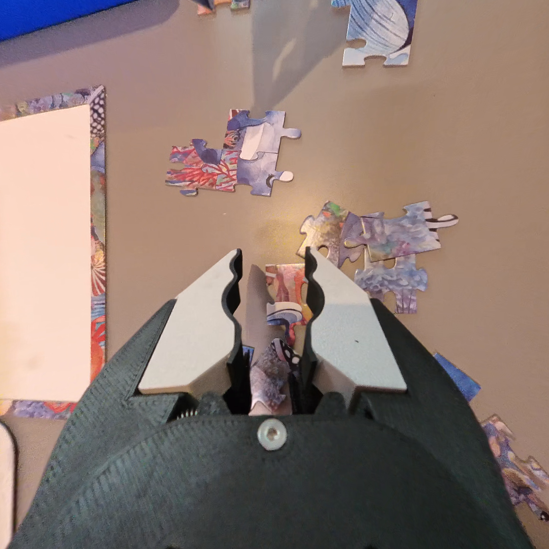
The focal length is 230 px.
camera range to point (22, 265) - 22 centimeters
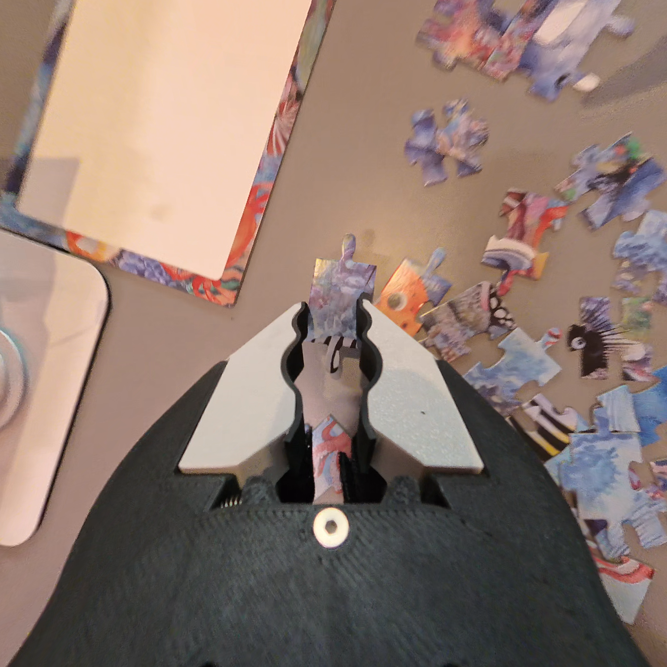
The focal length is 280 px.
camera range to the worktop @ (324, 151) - 19 centimeters
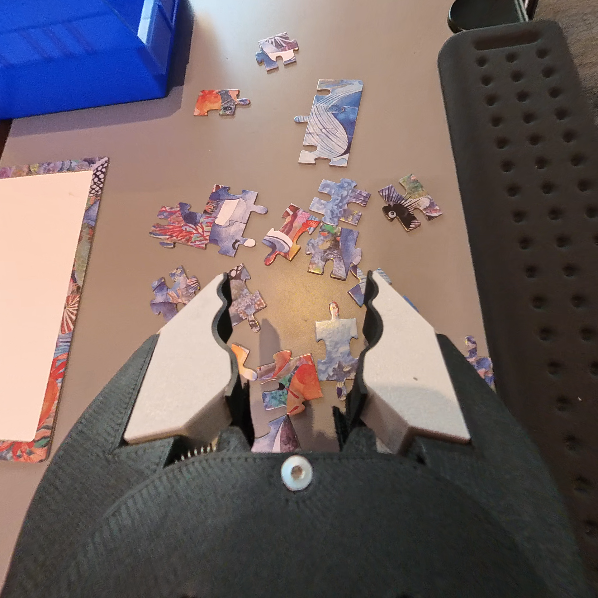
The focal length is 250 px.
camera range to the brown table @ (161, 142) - 27 centimeters
